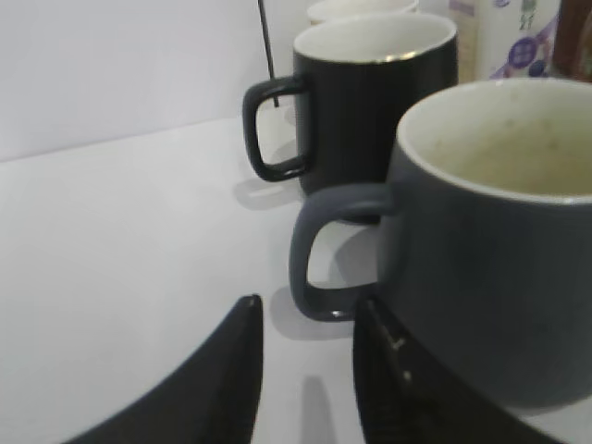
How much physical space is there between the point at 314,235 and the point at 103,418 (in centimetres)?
10.1

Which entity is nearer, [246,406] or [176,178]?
[246,406]

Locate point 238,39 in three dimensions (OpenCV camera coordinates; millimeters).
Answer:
(-45, -129, 353)

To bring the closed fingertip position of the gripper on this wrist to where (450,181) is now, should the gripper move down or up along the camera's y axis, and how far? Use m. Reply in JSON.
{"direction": "up", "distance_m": 0.042}

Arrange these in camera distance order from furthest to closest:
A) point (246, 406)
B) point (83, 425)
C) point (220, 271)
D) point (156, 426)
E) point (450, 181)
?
point (220, 271) → point (83, 425) → point (450, 181) → point (246, 406) → point (156, 426)

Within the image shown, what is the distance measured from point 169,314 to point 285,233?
72 mm

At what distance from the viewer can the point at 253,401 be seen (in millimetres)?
104

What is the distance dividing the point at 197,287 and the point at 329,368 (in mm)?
78

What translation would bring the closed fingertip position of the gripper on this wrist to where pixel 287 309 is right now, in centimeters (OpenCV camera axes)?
(-0.7, 0.9, 7.6)

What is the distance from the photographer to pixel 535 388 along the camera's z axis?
5.16 inches

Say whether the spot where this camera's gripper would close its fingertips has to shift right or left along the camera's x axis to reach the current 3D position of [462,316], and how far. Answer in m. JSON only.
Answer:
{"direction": "right", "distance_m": 0.044}

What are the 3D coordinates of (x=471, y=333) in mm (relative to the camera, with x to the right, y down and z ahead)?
(49, 35, 128)

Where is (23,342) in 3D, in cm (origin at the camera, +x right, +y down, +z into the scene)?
(-11.8, 5.9, 19.9)

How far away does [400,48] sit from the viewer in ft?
0.823

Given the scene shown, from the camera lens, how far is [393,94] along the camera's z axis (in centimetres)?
20.1

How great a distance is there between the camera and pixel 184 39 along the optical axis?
34.4cm

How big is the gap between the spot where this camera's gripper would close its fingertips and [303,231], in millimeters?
41

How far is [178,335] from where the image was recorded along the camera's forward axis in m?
0.192

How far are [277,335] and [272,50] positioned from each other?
9.93 inches

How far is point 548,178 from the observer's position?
162mm

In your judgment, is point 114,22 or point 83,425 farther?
point 114,22

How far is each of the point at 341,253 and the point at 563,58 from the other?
7.89 inches

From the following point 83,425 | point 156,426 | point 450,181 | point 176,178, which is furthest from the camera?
point 176,178

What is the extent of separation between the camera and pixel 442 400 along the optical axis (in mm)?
72

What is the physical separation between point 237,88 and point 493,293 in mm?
299

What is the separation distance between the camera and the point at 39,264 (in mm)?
245
